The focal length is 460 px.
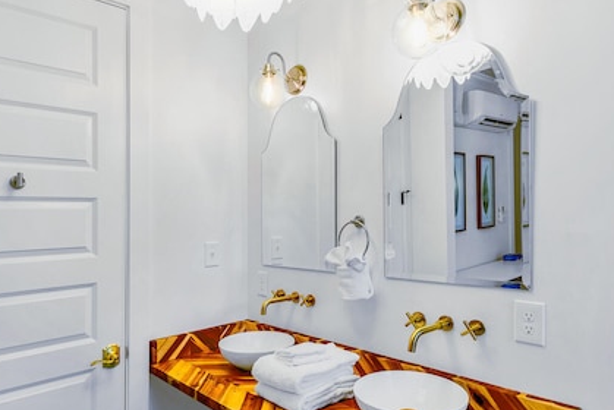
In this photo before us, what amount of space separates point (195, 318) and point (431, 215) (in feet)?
3.65

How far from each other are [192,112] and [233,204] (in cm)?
47

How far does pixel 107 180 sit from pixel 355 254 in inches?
38.5

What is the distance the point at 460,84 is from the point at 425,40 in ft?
0.62

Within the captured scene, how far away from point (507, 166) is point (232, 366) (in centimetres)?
124

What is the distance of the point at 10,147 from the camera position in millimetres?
1474

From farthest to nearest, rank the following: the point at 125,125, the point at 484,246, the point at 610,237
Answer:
the point at 125,125 → the point at 484,246 → the point at 610,237

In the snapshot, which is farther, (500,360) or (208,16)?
(208,16)

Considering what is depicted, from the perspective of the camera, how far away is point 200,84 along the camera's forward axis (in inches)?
78.2

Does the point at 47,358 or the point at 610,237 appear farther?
the point at 47,358

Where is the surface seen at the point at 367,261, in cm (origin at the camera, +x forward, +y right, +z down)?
(170, 22, 20)

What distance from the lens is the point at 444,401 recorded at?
1.39m

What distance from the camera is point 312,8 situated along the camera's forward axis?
1868mm

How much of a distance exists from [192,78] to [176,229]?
66 cm

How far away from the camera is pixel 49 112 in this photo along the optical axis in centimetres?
157

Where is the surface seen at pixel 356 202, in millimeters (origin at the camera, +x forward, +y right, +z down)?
(1755, 186, -12)

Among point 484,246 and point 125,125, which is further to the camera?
point 125,125

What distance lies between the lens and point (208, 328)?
2035 mm

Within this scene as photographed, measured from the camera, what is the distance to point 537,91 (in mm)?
1279

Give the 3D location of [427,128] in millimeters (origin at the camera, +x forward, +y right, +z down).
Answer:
(1506, 390, -255)

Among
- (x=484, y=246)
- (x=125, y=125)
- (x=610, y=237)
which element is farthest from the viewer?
(x=125, y=125)

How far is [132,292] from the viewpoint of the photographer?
5.85 feet

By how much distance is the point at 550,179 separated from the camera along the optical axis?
127 centimetres
